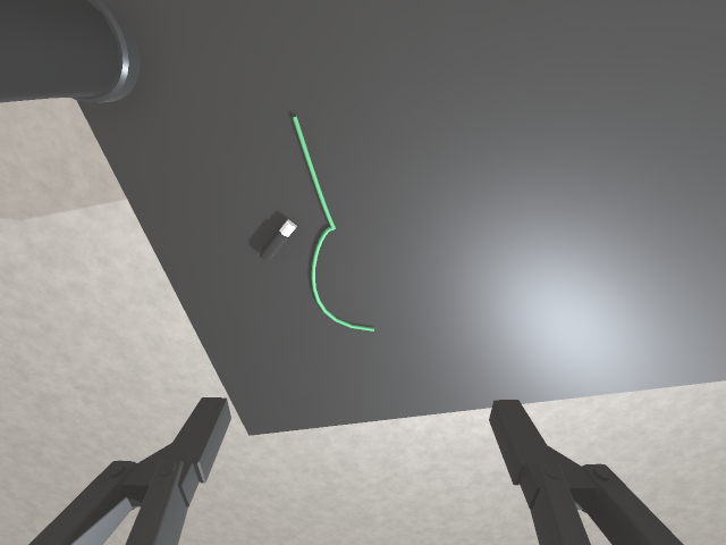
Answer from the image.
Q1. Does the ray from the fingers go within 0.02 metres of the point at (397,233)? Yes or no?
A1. No.

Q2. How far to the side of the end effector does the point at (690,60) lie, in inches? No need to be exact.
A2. Right 11 inches.

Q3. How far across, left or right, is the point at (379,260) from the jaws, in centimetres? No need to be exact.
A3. Right 2 centimetres.

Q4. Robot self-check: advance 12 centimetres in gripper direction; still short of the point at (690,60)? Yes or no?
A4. Yes.

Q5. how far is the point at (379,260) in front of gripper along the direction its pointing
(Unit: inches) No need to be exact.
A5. 11 inches.

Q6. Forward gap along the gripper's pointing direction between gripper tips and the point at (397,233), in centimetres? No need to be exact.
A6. 27 centimetres.

